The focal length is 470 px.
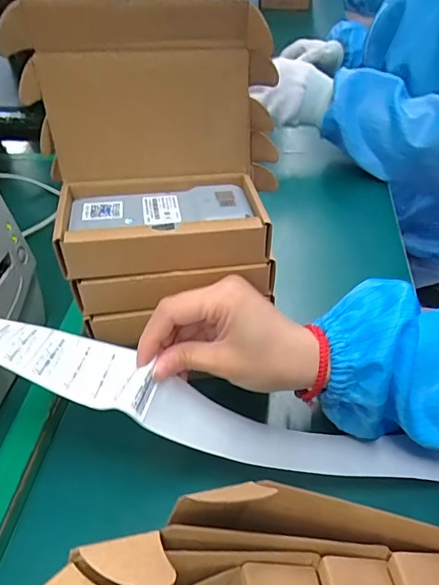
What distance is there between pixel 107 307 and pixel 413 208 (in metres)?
0.570

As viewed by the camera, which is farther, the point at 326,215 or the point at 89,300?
the point at 326,215

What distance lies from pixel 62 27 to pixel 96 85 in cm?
3.3

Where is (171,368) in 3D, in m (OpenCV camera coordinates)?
(-0.029, 0.048, 0.291)

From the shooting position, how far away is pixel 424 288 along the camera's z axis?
0.852 m

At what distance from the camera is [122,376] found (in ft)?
0.955

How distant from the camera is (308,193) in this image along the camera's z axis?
70.3 cm

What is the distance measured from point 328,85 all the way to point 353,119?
67 millimetres

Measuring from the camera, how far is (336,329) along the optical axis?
297 mm

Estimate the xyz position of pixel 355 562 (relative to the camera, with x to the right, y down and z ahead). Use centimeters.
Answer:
(4.7, 9.4, 15.1)

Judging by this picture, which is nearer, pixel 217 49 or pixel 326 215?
pixel 217 49

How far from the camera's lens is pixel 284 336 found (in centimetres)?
28.1

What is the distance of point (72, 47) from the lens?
302mm

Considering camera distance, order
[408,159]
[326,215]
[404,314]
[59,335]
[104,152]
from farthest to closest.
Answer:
[326,215]
[408,159]
[104,152]
[59,335]
[404,314]

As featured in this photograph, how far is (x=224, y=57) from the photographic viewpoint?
0.323 m

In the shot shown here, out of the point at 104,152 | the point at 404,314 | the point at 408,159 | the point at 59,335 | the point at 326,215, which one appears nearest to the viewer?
the point at 404,314

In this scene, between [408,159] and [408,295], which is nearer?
[408,295]

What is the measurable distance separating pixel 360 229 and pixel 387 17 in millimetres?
295

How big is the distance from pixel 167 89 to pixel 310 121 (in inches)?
14.73

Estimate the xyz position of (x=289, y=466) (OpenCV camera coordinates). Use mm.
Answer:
(46, 114, 296)

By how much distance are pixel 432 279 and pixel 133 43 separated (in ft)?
2.223

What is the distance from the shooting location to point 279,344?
0.279 m

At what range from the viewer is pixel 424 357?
12.12 inches
